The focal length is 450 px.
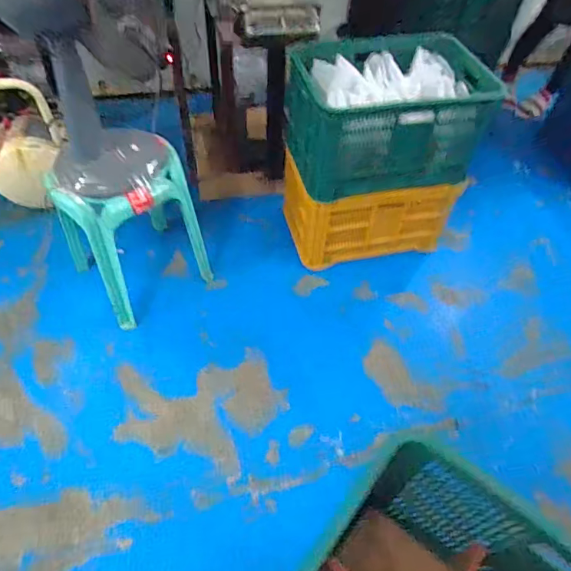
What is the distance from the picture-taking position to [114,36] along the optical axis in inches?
45.26

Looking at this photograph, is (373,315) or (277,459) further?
(373,315)

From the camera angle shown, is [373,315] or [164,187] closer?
[164,187]

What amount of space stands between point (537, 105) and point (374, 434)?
5.699ft

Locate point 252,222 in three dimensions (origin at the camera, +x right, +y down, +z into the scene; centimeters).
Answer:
(-12.7, -24.6, 173.4)

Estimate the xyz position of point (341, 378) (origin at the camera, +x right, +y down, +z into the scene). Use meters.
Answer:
(0.161, 0.266, 1.272)

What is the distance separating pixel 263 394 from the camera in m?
1.22

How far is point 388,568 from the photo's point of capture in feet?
2.33

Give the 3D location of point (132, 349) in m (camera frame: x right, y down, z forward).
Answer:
(-0.453, 0.189, 1.318)

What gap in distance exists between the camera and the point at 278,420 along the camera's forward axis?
1.19 metres

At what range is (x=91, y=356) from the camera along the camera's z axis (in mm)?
1290

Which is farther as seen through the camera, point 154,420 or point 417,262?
point 417,262

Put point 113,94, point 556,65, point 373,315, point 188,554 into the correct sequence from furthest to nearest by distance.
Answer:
point 556,65
point 373,315
point 113,94
point 188,554

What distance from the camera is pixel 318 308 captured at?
141.0 centimetres

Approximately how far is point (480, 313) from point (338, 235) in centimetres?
50.9

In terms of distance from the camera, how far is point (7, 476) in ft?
3.58

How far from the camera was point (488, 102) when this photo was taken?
1204mm

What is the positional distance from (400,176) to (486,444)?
2.525 feet

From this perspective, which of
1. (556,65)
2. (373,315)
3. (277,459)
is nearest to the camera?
(277,459)

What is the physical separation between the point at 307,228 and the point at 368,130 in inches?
15.31

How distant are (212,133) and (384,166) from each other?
923 mm

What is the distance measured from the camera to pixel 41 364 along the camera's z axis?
127.8cm

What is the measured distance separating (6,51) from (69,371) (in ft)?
3.16
